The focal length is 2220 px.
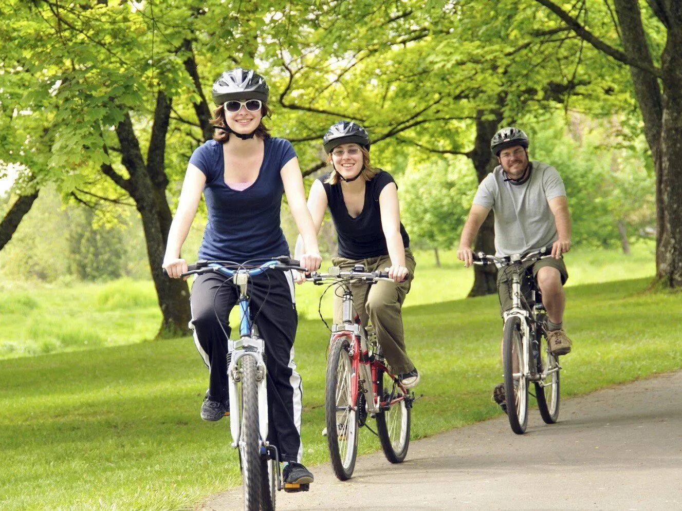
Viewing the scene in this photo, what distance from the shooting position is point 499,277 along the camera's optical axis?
52.4ft

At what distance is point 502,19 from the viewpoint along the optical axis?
39.3 meters

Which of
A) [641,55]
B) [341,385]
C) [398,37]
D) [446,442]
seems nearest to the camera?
[341,385]

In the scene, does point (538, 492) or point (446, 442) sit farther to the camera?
point (446, 442)

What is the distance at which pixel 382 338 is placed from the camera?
1334cm

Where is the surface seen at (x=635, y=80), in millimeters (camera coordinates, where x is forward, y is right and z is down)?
(42638, 5662, -3360)

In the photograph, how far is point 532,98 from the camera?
50228 mm

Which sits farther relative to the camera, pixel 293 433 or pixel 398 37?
pixel 398 37

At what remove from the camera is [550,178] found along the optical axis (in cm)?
1602

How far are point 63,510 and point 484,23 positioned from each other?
1153 inches

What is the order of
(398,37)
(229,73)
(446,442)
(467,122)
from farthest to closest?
(467,122) → (398,37) → (446,442) → (229,73)

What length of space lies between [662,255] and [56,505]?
31.0 m

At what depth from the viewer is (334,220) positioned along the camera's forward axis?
13.5 m

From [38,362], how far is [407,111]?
40.7 feet

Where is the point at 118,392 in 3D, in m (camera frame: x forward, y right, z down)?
(28.37, -2.85, 1.76)

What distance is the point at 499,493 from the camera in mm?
11533

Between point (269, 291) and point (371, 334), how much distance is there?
3.26m

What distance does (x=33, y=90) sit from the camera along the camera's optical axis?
63.4 ft

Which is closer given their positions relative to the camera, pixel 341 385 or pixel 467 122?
pixel 341 385

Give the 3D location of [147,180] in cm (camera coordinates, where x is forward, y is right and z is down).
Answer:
(4849, -423, -165)

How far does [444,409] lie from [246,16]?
198 inches

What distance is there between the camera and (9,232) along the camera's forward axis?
46.8 metres

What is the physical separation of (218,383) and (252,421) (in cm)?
93
